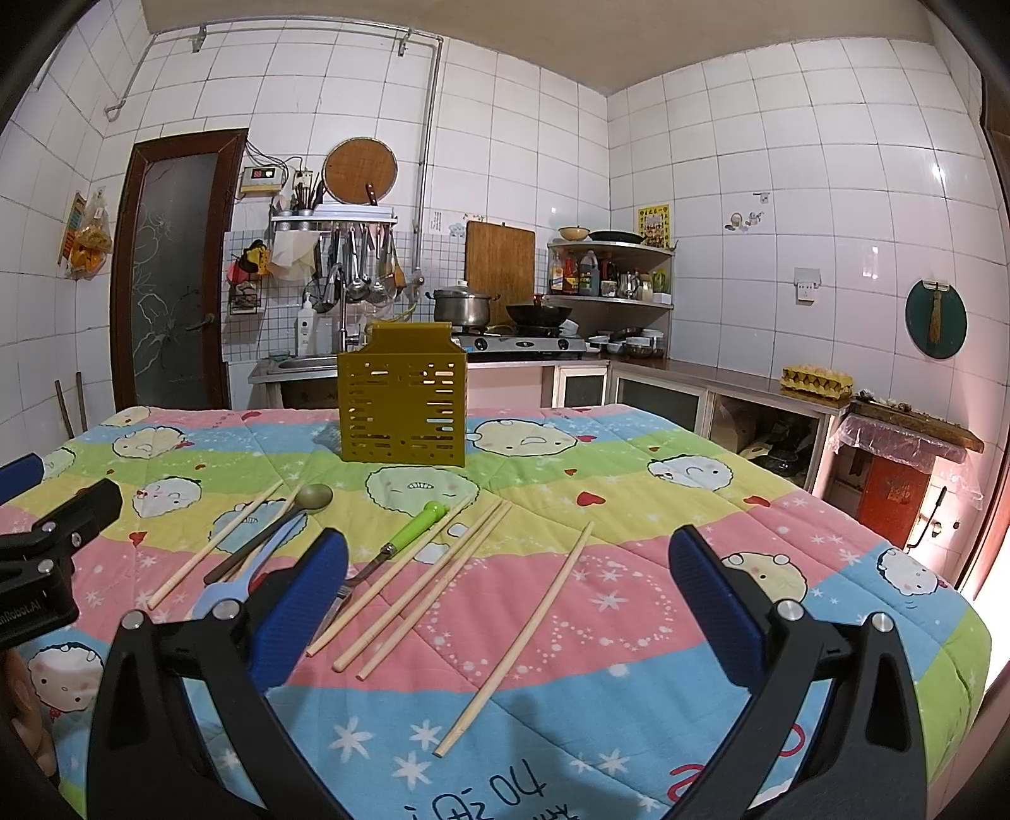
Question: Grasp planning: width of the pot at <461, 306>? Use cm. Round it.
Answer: 23 centimeters

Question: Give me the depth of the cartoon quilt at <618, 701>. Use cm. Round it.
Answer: 14 centimeters

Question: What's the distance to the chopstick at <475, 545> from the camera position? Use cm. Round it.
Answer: 28 centimeters

